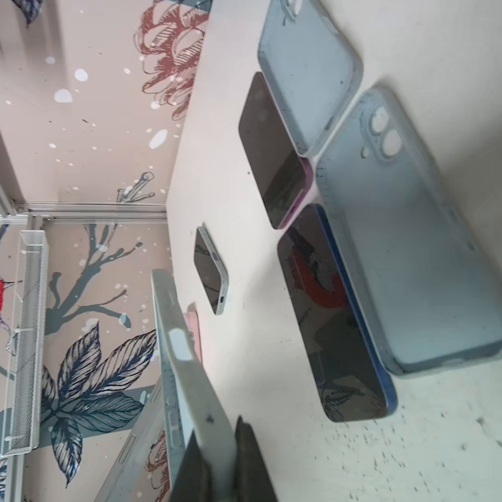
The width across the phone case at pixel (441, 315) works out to 7.4 centimetres.
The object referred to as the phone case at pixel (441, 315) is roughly 15.5 centimetres long.
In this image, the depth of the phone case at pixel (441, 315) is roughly 16.2 centimetres.
